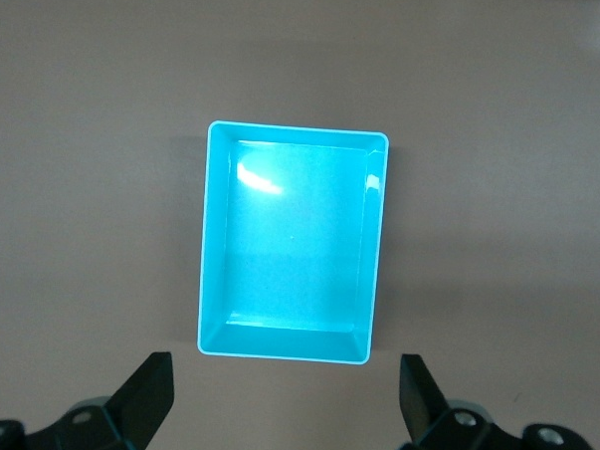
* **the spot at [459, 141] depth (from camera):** 61 centimetres
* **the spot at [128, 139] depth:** 62 centimetres
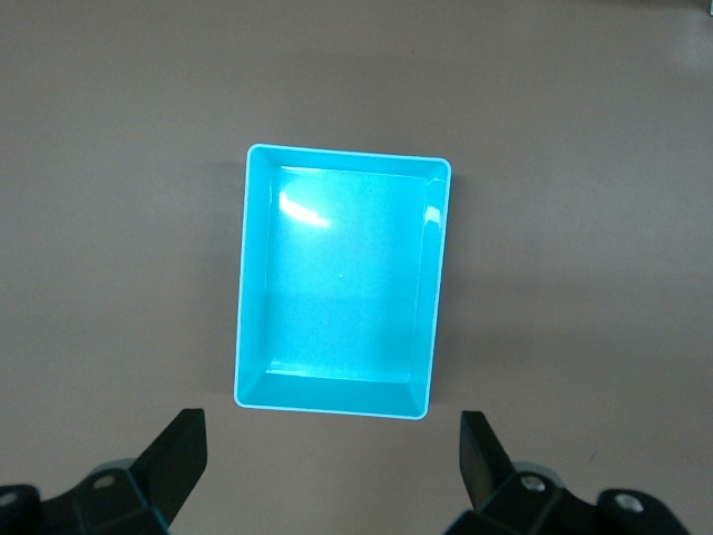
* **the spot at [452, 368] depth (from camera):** 63 centimetres
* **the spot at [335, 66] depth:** 59 centimetres
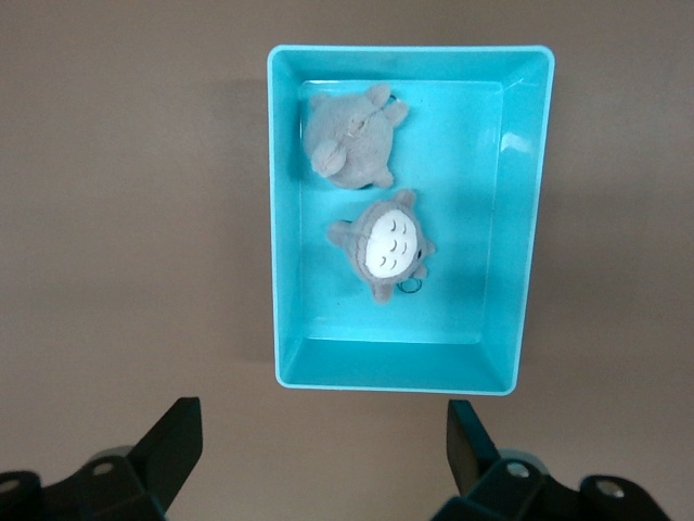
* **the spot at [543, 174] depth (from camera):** 46 centimetres
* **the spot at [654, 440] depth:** 52 centimetres
